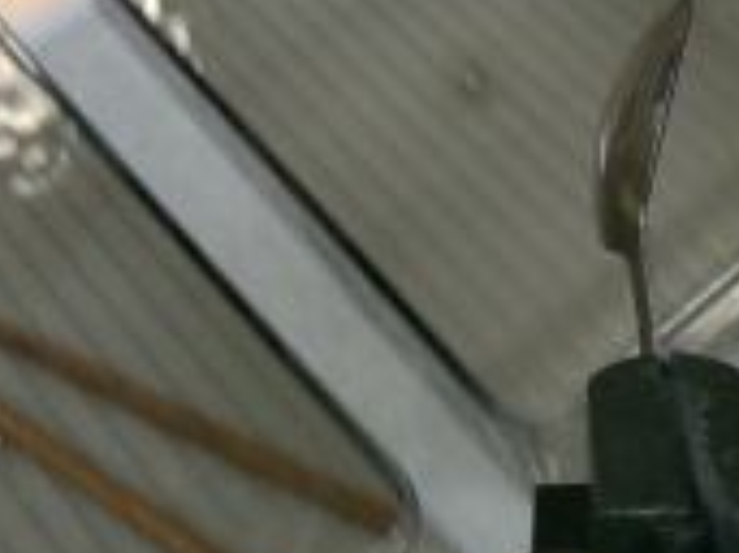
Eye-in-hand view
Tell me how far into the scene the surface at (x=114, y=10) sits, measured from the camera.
Close to 36.2cm.

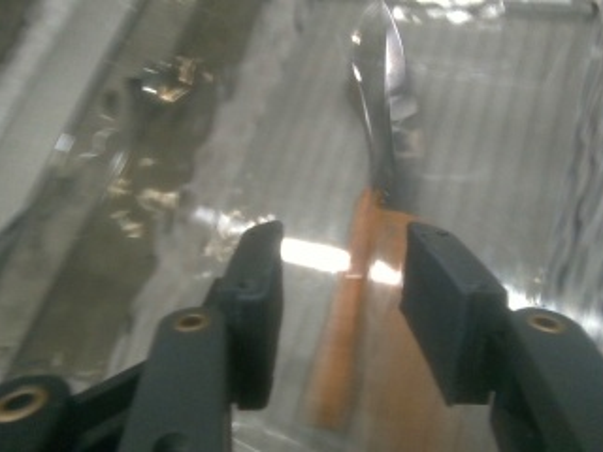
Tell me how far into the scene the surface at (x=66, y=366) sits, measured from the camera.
Close to 19.9cm.

